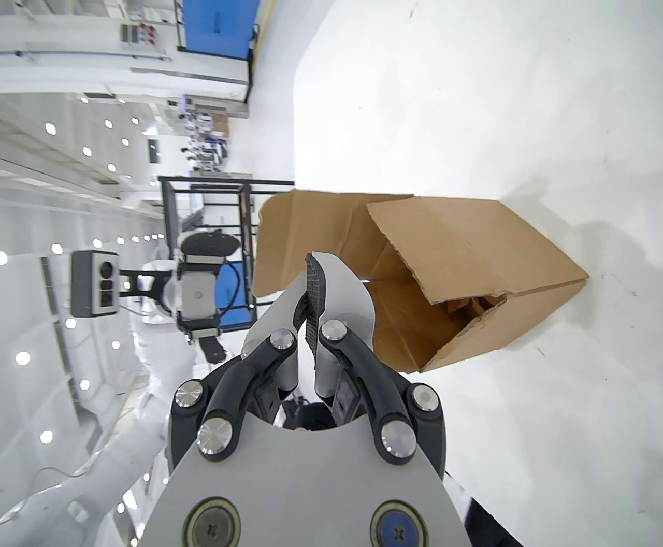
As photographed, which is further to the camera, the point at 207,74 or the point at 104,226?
the point at 104,226

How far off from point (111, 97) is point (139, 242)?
3.02m

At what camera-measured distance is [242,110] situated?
3697 mm

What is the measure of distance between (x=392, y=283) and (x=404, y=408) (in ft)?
0.48

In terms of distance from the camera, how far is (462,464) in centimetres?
22.6

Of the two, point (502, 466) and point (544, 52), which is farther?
point (502, 466)

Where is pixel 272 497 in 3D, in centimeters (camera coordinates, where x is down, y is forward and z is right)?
(4.5, 5.0, -0.7)

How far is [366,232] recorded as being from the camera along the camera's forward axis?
0.526 feet

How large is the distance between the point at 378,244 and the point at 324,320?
0.319 feet

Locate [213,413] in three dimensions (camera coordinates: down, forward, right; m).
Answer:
(0.034, 0.062, -0.024)

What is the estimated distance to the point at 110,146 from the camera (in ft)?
14.92

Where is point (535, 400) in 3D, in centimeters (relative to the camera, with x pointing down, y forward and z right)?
(9.0, 16.2, 16.2)

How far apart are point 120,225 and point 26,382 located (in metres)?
3.14

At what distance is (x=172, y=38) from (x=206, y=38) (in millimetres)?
519

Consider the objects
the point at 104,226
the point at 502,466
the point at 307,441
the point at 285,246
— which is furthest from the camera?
the point at 104,226

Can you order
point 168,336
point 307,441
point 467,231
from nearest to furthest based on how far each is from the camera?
point 307,441, point 467,231, point 168,336

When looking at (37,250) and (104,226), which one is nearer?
(37,250)

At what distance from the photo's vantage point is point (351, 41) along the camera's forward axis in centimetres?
32.3

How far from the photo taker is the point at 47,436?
3.39 metres

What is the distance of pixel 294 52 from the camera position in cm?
206.2

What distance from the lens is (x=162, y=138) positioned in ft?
15.29

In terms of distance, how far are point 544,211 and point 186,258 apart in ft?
1.00

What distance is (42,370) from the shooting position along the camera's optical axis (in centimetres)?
352.9
